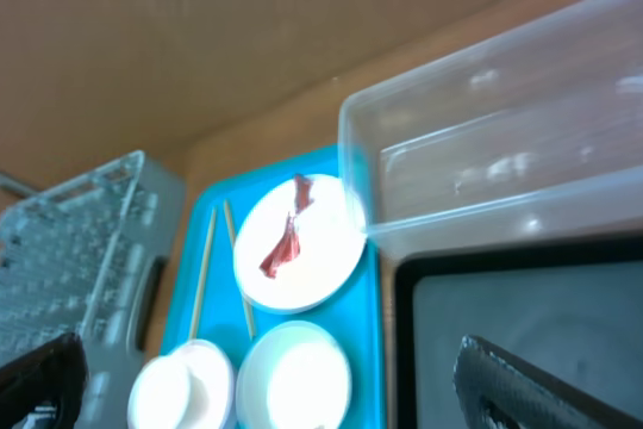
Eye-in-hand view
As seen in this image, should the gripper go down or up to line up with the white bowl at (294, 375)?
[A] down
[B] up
[A] down

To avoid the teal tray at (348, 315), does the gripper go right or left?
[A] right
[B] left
[B] left

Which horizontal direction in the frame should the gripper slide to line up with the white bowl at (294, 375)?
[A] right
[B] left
[A] right

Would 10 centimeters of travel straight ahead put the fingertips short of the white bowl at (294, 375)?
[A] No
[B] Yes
[B] Yes

